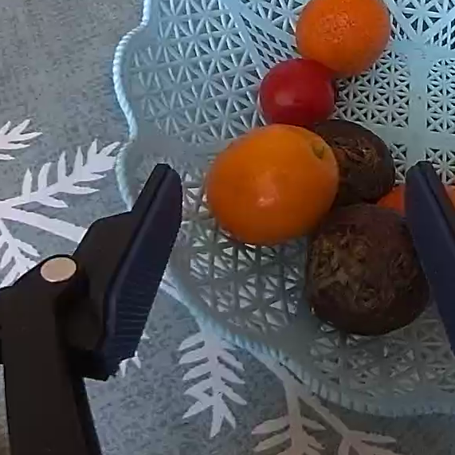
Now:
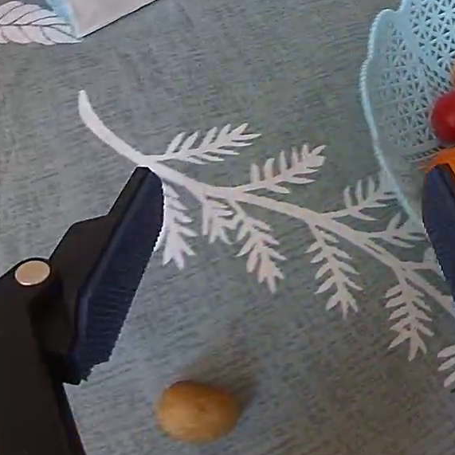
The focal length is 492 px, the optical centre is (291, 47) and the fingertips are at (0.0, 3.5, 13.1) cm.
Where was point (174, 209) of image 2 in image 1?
out of view
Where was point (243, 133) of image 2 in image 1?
[23, 132]
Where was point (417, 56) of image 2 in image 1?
[240, 16]
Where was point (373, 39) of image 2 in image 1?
out of view
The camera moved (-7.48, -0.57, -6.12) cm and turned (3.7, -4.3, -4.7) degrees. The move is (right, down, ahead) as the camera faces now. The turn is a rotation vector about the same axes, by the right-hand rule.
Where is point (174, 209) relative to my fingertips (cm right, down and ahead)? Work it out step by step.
Same point in image 1: out of view, so can't triangulate
Depth by eye ≈ 20.8 cm
Right of the camera ≈ -5.2 cm
Down from the camera ≈ 7.2 cm
Offset = (right, down, depth) − fingertips = (-5.2, 7.2, 20.8) − (0.0, 3.5, 13.1) = (-5.2, 3.7, 7.7) cm
Would closing now pinch that exact spot? no
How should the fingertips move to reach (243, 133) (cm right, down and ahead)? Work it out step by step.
Same point in image 1: (23, 132)
Lens distortion: too large to triangulate
Depth by eye ≈ 24.5 cm
Right of the camera = (x − centre x) × depth / focal length = (243 − 291) × 24.5 / 492 = -2.4 cm
Down from the camera = (y − centre y) × depth / focal length = (133 − 47) × 24.5 / 492 = 4.3 cm
Offset = (right, down, depth) − fingertips = (-2.4, 4.3, 24.5) − (0.0, 3.5, 13.1) = (-2.4, 0.8, 11.4) cm
Would closing now pinch that exact spot? no
